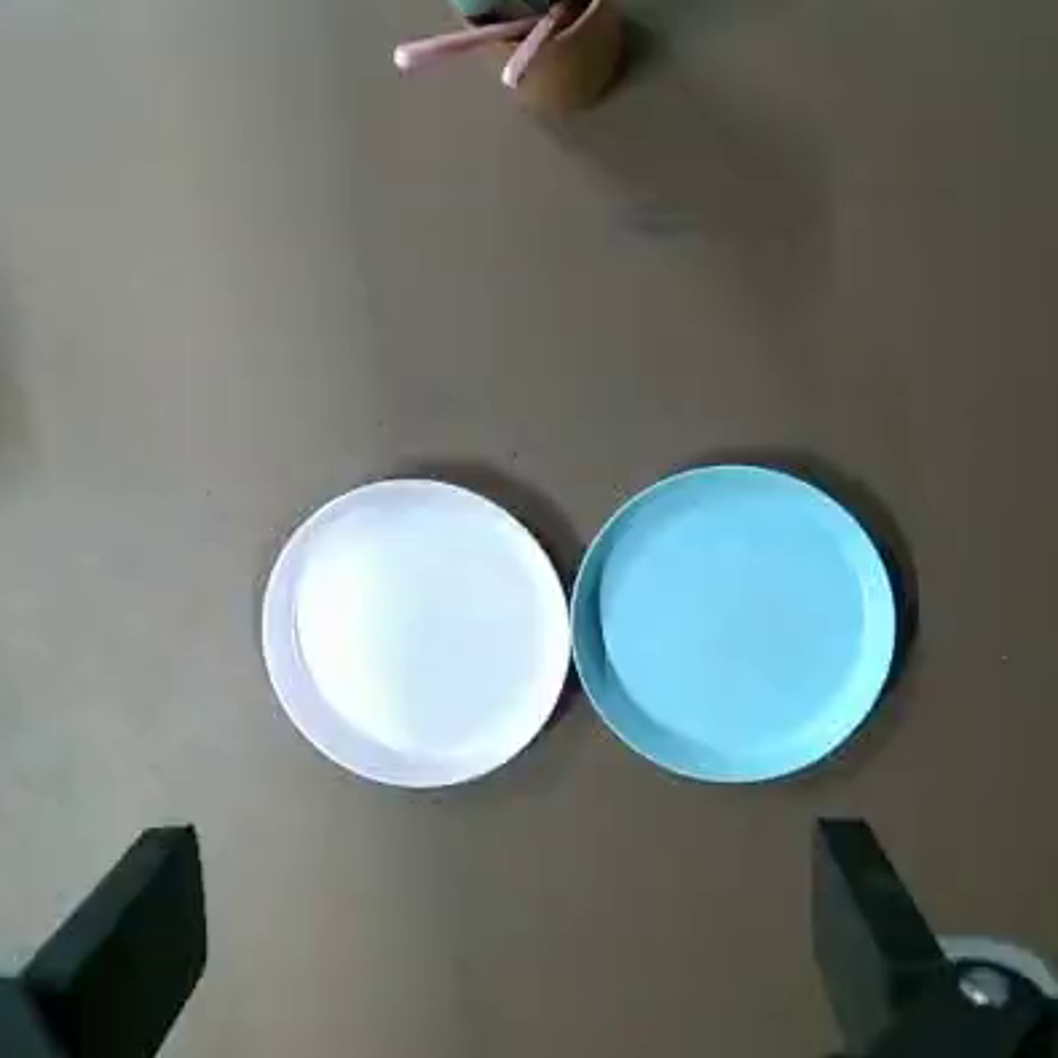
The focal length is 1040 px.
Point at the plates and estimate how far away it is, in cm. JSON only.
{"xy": [416, 630], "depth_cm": 62.1}
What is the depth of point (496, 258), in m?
0.60
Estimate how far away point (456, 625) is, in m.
0.62
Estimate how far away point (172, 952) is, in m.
0.13
